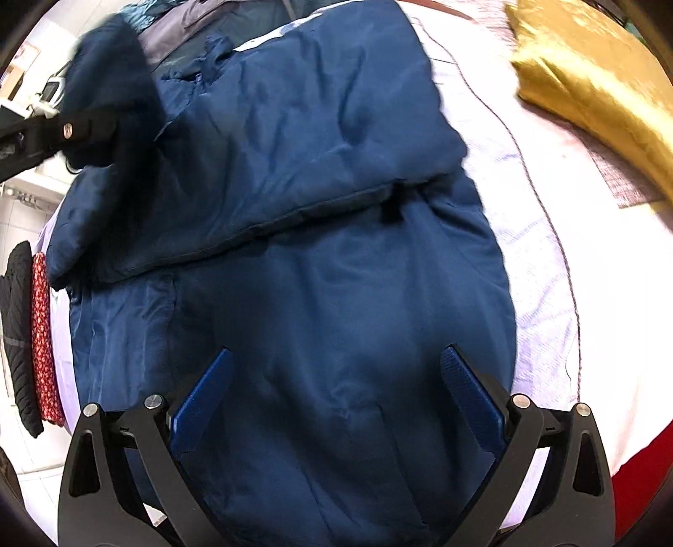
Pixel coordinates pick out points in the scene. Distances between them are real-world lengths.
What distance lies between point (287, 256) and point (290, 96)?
12.6 centimetres

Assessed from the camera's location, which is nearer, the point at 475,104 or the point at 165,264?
the point at 475,104

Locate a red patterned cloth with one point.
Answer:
(42, 337)

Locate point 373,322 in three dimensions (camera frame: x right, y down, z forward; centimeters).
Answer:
(2.3, 2.9, 14.9)

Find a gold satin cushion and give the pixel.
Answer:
(597,84)

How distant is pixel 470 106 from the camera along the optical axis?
16.9 centimetres

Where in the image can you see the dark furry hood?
(114, 84)

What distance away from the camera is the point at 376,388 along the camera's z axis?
0.451 feet

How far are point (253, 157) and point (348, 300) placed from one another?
0.123 metres

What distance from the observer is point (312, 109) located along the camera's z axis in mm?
157

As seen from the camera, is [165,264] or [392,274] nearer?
[392,274]

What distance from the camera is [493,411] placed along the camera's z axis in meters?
0.062

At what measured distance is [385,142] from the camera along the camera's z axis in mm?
127

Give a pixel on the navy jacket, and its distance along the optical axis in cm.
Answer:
(337,261), 16.5 cm

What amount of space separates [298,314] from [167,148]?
22.2 centimetres

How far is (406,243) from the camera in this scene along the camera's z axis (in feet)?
0.501

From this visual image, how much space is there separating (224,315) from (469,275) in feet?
0.534

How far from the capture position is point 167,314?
0.189 metres

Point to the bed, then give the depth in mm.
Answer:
(543, 269), 140 mm

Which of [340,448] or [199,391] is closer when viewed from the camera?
[199,391]

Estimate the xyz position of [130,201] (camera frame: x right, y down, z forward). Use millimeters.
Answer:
(-217, -76, 203)

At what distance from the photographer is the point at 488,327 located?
12.1 cm
